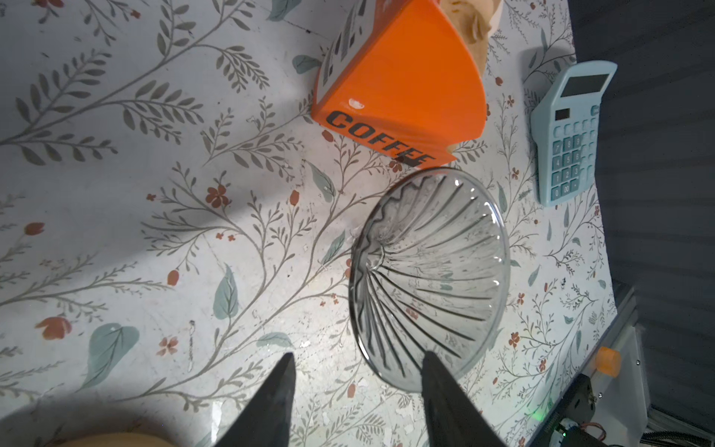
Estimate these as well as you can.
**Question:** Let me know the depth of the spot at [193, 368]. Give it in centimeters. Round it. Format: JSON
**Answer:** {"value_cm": 15}

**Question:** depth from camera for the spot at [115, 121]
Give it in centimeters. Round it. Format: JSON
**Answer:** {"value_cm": 13}

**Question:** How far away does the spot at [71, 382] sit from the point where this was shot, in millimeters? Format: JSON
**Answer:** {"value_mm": 129}

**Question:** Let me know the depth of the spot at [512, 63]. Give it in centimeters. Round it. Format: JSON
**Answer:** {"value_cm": 28}

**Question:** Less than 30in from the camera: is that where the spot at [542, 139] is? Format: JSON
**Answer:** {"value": true}

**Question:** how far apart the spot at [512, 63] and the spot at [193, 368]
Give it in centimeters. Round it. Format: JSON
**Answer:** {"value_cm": 39}

